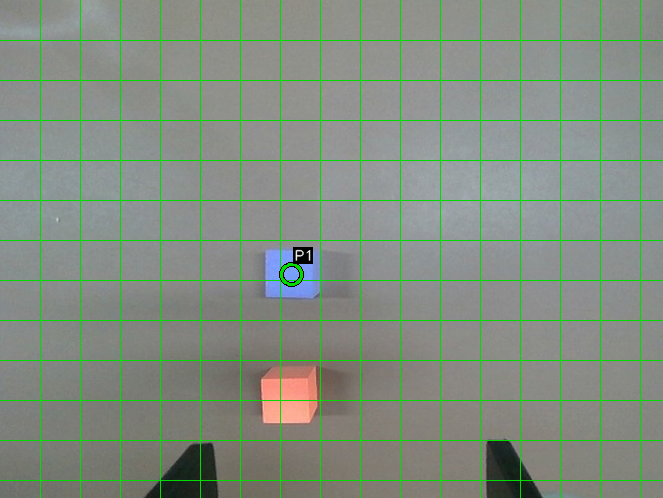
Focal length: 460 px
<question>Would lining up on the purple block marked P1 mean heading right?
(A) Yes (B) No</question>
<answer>(B) No</answer>
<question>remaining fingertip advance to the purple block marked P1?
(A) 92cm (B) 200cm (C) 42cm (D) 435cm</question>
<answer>(C) 42cm</answer>
